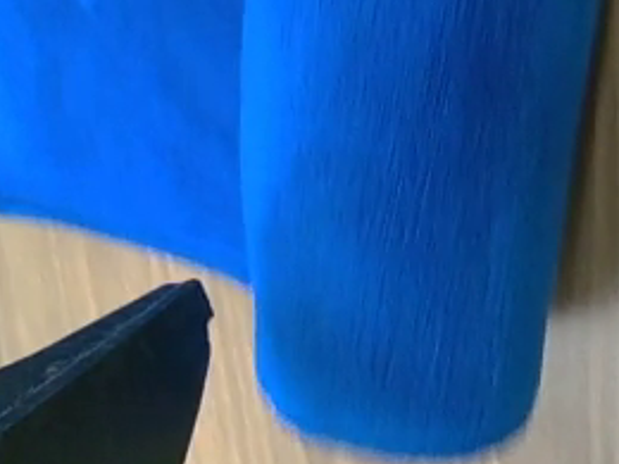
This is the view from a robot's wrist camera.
In this picture, how far from the camera is point (296,293)? Measure in metres. Digits only.
0.165
In this picture, how far from the camera is point (605,265)? Measure in metres. Digits only.
0.185
In this picture, how far from the camera is point (134,450)? Measure in metres. Digits only.
0.128
In this picture, how far from the camera is point (484,129)? Measure in metres. Digits only.
0.151
